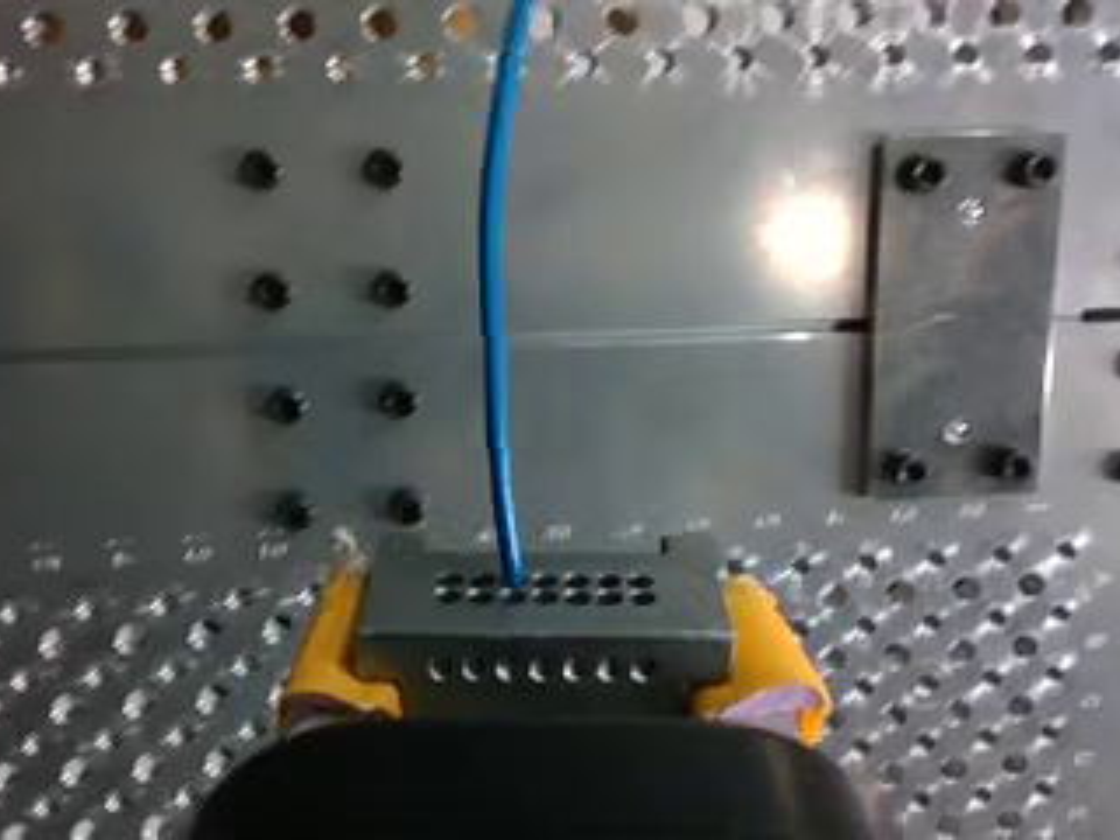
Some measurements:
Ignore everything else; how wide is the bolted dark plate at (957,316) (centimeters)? The bolted dark plate at (957,316): about 5.0 cm.
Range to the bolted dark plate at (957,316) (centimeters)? Looks like 28.8 cm.
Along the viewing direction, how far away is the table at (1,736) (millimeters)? Depth: 297 mm.
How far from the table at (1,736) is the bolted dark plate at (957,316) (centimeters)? Best guess: 28.9 cm.
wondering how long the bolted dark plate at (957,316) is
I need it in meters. 0.098 m or so.
